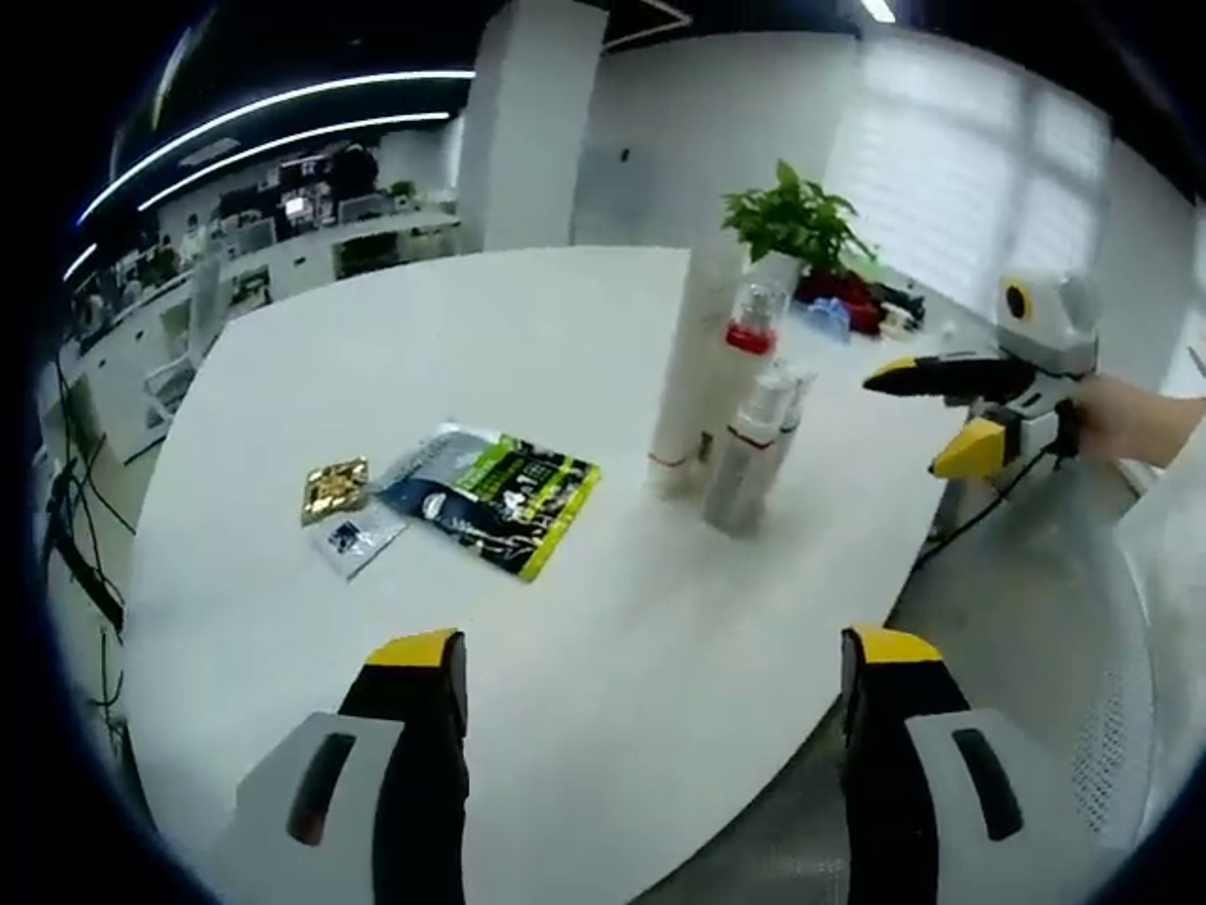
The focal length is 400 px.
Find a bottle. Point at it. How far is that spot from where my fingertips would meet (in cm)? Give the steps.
Where the fingertips would meet: pixel (635, 618), depth ≈ 12.4 cm
Bottle: pixel (739, 485), depth ≈ 26.1 cm
Forward = object depth - fingertip depth = 26.1 - 12.4 = 13.7 cm
Right of the fingertips ≈ 6.7 cm
Down from the fingertips ≈ -3.6 cm
Total distance = √(forward² + right² + down²) = √(13.7² + 6.7² + (-3.6)²) = 15.7 cm
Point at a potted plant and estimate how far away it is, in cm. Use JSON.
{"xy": [794, 227], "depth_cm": 77.3}
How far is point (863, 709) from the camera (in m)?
0.069
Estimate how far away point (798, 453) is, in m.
0.389
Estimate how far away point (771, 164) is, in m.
1.884
